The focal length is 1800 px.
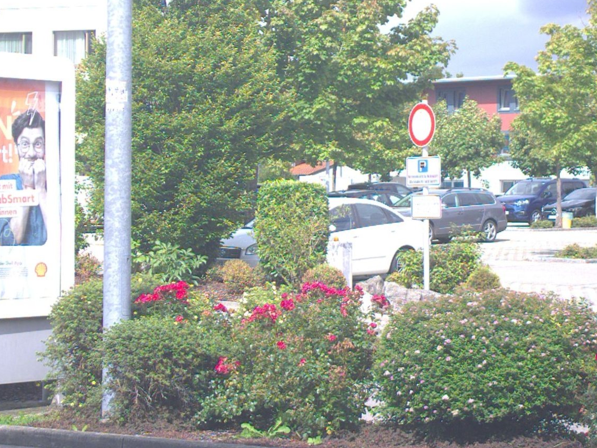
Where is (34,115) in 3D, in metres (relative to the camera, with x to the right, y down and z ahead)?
(-2.00, -0.81, 13.60)

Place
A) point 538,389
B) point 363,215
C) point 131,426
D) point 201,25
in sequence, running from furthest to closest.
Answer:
point 201,25
point 363,215
point 131,426
point 538,389

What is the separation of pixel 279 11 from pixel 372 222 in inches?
169

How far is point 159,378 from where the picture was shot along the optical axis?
11.7m

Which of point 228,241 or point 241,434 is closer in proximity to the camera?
point 241,434

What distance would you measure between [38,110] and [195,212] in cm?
1327

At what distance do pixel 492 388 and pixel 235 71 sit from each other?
1663cm

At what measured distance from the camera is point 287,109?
90.3 feet

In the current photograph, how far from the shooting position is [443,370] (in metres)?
10.3

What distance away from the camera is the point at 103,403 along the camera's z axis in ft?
42.0

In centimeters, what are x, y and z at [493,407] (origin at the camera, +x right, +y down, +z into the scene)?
(110, 103, 1020)

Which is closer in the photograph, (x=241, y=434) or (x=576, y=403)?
(x=576, y=403)

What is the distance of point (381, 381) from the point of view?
11194 millimetres

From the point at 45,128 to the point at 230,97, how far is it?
13.0 m

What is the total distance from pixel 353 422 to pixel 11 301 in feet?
12.1

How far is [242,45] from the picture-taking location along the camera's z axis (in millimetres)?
26827

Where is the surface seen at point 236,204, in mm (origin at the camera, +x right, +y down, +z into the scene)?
(-923, -283, 26691)

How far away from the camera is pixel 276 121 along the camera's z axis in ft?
88.9

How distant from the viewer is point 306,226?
81.9ft

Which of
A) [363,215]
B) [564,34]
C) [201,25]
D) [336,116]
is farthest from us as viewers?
[564,34]

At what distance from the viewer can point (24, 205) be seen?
44.4 feet

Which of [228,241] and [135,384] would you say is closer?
[135,384]

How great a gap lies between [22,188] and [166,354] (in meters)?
2.57
